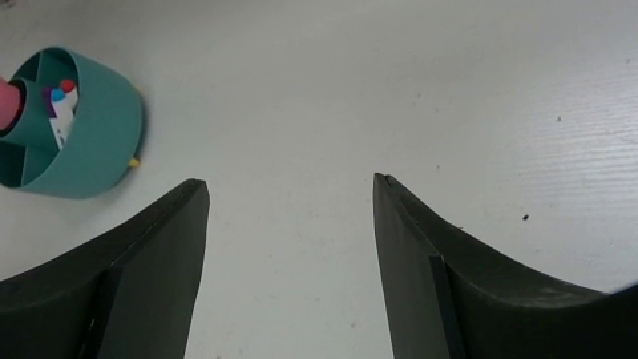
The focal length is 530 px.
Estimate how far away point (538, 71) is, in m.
0.363
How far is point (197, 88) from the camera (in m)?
0.539
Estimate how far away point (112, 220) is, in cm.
55.0
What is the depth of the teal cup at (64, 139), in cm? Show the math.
True size: about 13.3 cm
Edges: (44, 193), (95, 61)
Apparent size = sqrt((95 - 44)^2 + (193 - 61)^2) = 142 px
Distance from the camera = focal length * true size / apparent size = 530 * 13.3 / 142 = 49.6 cm
